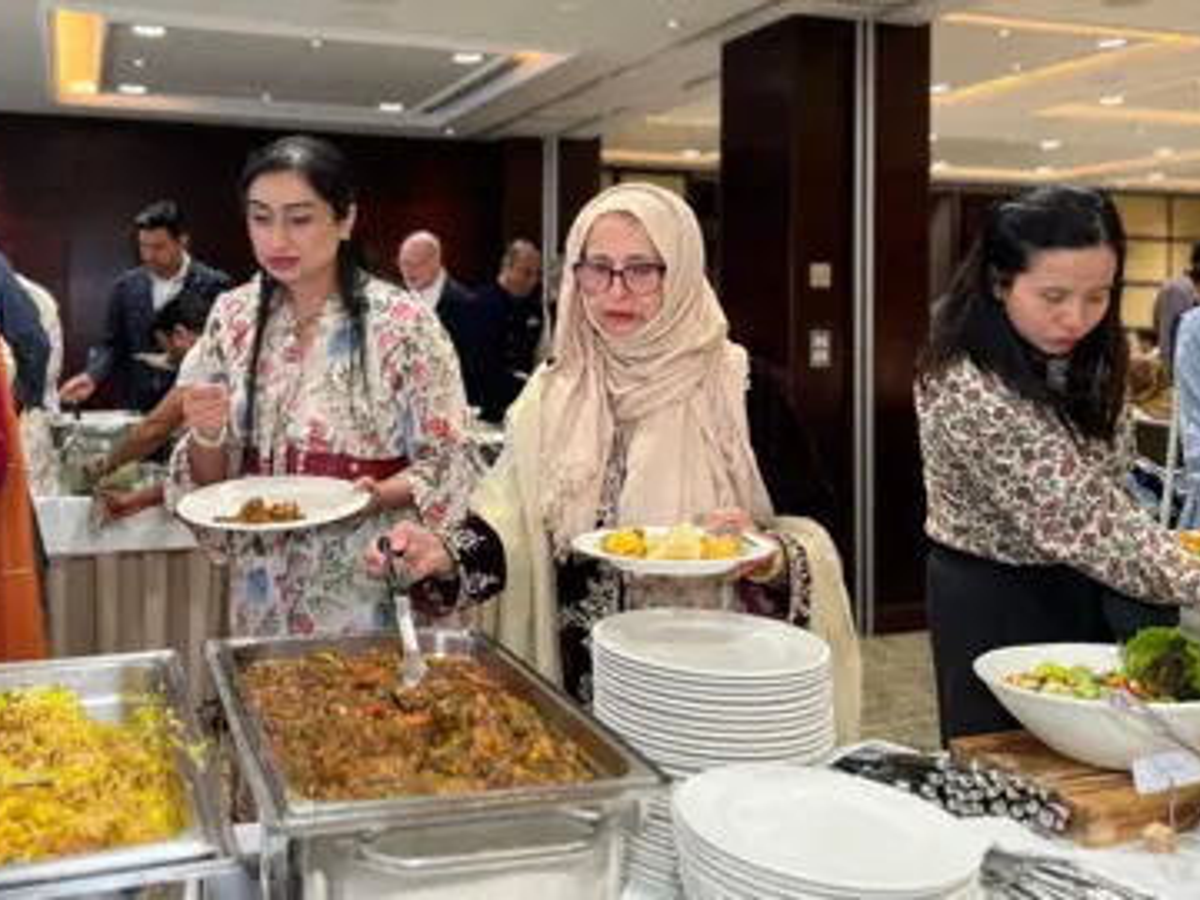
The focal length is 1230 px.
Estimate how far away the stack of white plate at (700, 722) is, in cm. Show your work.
Edges: (672, 608), (672, 896)
True size ≈ 25.4 cm
Size in pixels = 896 - 608 = 288 px
Depth = focal length × true size / size in pixels = 1230 × 25.4 / 288 = 108.5 cm
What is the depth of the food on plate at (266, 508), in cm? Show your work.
Edges: (217, 518), (303, 518)
True size ≈ 12.1 cm
Size in pixels = 303 - 217 = 86 px
Depth = focal length × true size / size in pixels = 1230 × 12.1 / 86 = 173.1 cm
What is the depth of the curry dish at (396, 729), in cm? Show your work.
Edges: (275, 760), (577, 744)
True size ≈ 25.5 cm
Size in pixels = √((577 - 275)² + (760 - 744)²) = 302 px
Depth = focal length × true size / size in pixels = 1230 × 25.5 / 302 = 103.9 cm
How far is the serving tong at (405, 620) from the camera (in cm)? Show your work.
Edges: (388, 534), (416, 686)
True size ≈ 15.6 cm
Size in pixels = √((416 - 388)² + (686 - 534)²) = 155 px
Depth = focal length × true size / size in pixels = 1230 × 15.6 / 155 = 123.8 cm
